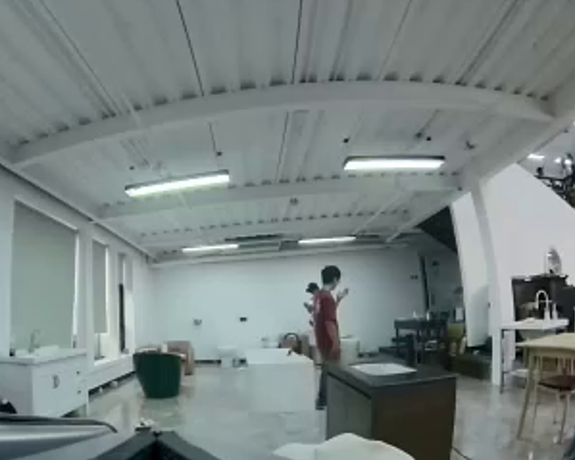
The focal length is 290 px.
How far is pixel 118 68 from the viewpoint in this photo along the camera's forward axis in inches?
71.26

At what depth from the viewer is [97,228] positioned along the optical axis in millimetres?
4145

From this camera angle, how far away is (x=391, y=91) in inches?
100.71

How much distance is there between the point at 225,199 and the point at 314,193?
123.6cm

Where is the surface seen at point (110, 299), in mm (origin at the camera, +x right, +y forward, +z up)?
(-3028, 4317, -1166)

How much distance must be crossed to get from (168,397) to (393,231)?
5096mm

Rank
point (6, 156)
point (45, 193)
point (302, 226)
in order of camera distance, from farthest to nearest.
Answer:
point (302, 226) > point (45, 193) > point (6, 156)

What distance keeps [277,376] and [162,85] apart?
3.082 m

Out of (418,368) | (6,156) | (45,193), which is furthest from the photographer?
(45,193)

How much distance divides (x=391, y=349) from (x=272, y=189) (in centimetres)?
395.2

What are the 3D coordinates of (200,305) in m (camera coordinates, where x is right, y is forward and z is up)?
(-1.641, 5.447, -1.466)

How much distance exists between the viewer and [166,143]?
284.9 cm

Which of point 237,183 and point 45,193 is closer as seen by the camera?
point 45,193

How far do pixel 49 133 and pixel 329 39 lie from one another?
2499mm

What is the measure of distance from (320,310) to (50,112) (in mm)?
3321

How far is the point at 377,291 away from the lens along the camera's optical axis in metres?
6.048

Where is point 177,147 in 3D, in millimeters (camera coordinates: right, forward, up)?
(-1101, 2975, 921)

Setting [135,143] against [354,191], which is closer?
[135,143]

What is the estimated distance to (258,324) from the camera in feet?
18.038

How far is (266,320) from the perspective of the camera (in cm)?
554.7

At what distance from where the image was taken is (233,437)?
2.207 m

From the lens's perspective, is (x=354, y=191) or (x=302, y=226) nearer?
(x=354, y=191)

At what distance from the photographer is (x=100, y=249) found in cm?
427.9
